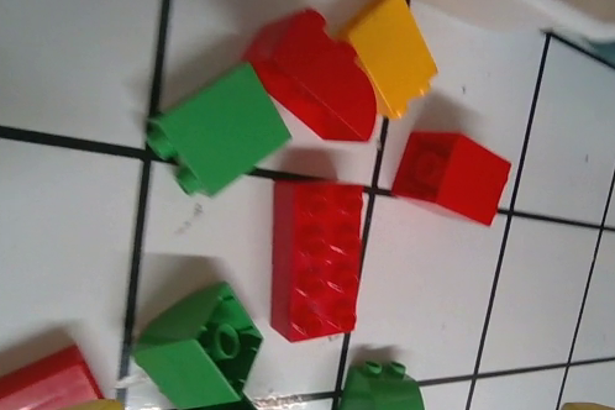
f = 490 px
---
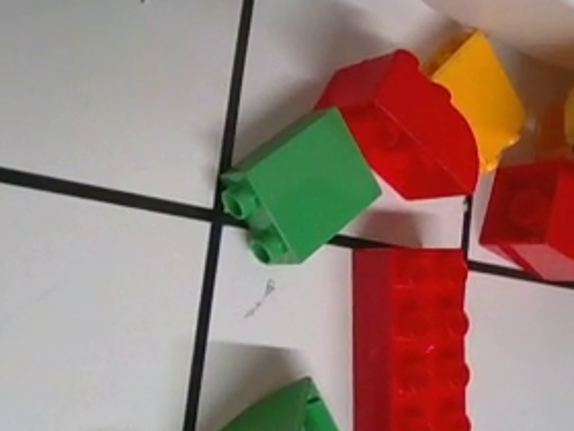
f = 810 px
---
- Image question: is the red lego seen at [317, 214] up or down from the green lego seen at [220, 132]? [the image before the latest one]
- down
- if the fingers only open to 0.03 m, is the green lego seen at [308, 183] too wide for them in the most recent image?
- yes
